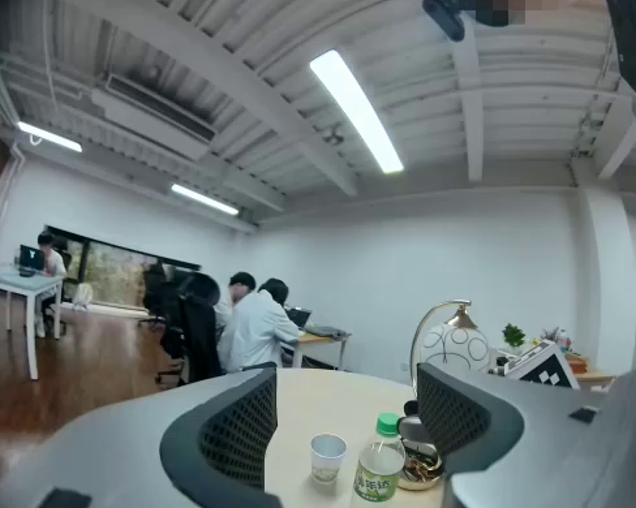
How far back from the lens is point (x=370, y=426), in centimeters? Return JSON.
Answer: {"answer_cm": 46.9}
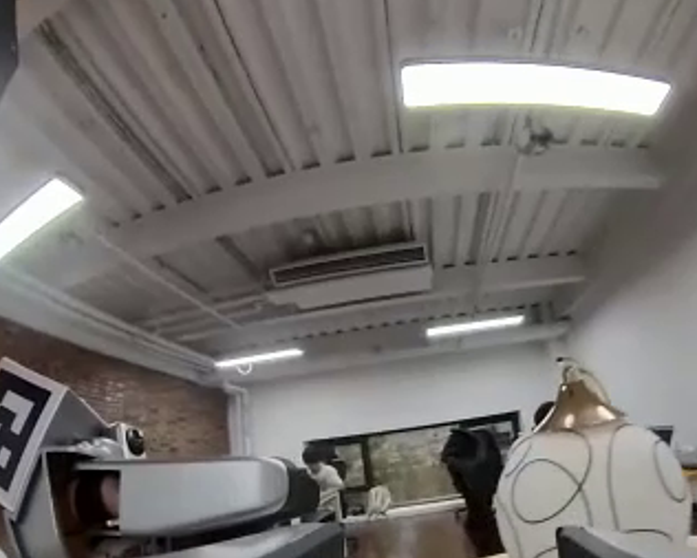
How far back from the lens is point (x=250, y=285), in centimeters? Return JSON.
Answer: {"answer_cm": 373.0}
